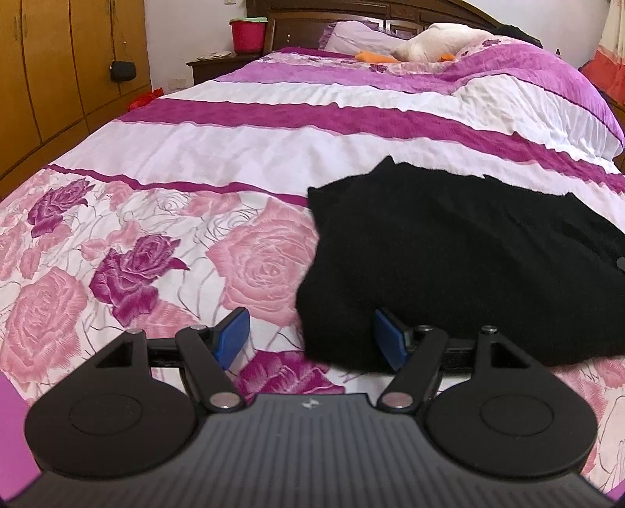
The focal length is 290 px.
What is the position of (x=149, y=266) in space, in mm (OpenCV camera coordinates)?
(-133, 17, 212)

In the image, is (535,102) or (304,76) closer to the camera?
(535,102)

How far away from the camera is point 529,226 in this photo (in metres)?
0.240

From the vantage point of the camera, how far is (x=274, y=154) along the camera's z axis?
14.25 inches

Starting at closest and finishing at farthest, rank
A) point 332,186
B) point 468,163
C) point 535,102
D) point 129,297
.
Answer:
point 129,297 < point 332,186 < point 468,163 < point 535,102

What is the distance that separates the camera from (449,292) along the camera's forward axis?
0.170 meters

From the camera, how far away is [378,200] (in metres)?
0.257

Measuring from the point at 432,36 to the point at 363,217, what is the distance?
1463mm

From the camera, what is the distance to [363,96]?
2.125 ft

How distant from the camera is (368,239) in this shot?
21.1 centimetres

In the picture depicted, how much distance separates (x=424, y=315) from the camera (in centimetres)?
15.8

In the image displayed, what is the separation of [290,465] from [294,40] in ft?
6.743

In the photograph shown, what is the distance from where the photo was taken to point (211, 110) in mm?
564

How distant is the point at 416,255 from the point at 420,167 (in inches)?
7.20

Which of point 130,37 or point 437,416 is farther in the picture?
point 130,37

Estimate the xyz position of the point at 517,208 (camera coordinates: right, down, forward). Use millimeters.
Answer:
(233, -41, 270)

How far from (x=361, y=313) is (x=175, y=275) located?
0.135m

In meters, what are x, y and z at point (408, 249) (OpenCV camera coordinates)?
(0.070, 0.003, 0.203)

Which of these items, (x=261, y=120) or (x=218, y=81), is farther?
(x=218, y=81)

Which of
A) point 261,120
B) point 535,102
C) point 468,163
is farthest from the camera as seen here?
point 535,102

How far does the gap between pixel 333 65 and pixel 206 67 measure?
2.976ft

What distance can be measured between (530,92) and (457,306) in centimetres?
84.9

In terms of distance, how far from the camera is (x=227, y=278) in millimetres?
201
